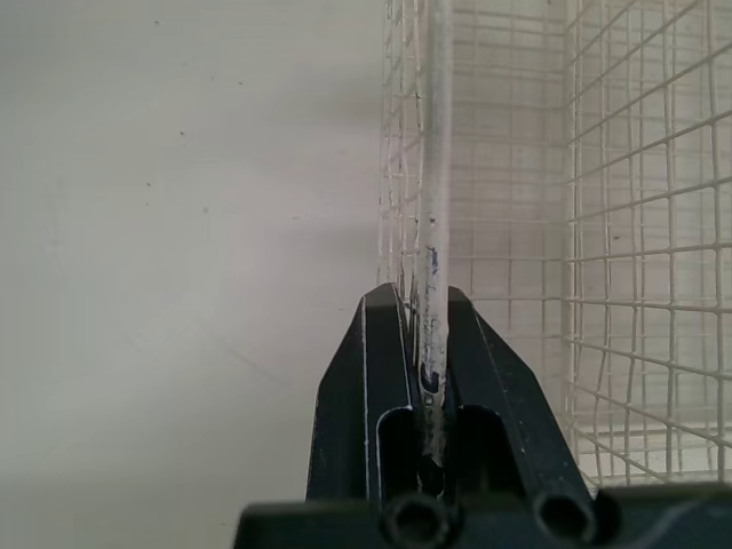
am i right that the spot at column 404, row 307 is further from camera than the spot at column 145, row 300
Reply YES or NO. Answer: NO
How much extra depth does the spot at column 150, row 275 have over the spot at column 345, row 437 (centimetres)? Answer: Roughly 10.3 cm farther from the camera.
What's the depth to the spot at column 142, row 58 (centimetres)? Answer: The camera is 16.1 cm from the spot at column 142, row 58.
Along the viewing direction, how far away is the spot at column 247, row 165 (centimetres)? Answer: The camera is 16.6 cm from the spot at column 247, row 165.
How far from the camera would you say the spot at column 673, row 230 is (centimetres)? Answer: Maybe 18.5 cm.
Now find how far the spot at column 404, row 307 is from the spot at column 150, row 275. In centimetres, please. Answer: 11.9 cm or so.
